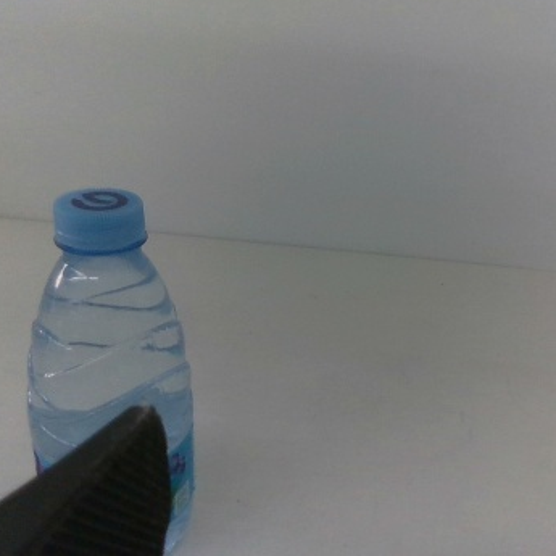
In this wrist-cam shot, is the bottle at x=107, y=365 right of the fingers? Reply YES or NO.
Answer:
NO
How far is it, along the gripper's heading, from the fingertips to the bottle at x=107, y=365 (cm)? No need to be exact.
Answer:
14 centimetres
